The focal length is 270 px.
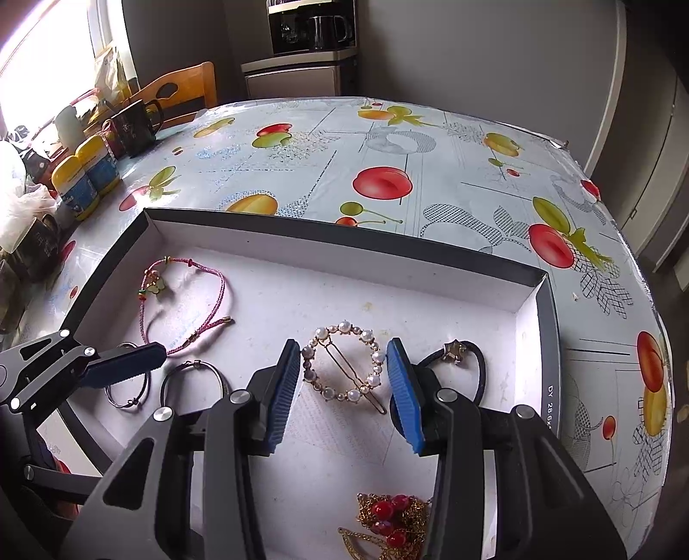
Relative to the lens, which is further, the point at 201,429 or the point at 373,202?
the point at 373,202

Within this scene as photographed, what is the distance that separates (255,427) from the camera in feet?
0.224

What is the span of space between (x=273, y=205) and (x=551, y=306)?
21.8 centimetres

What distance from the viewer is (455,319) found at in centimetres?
14.2

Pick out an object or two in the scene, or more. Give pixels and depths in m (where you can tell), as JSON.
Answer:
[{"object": "round pearl hair clip", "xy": [345, 366], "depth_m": 0.130}, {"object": "black mug", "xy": [138, 125]}, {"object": "gold star", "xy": [454, 352], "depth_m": 0.127}, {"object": "fruit-print cloth", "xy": [388, 142], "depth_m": 0.284}, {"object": "wooden chair", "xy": [181, 91], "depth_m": 0.492}]

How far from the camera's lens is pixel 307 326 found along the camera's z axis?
0.146 metres

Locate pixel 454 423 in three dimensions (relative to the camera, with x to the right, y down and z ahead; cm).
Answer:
(3.2, 4.0, 6.3)

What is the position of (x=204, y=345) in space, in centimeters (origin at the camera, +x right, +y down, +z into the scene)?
(-8.2, 3.8, 14.1)

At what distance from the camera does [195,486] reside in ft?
0.301

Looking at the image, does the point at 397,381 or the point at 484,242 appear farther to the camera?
the point at 484,242

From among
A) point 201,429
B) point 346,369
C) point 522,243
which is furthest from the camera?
point 522,243

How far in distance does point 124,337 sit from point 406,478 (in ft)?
0.670

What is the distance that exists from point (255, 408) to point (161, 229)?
0.189 meters

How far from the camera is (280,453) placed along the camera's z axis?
0.106 metres

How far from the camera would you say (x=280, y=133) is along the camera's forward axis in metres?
0.326

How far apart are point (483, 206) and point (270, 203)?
0.192 m

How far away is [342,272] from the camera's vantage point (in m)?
0.161

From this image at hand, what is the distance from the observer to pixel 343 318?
0.147m
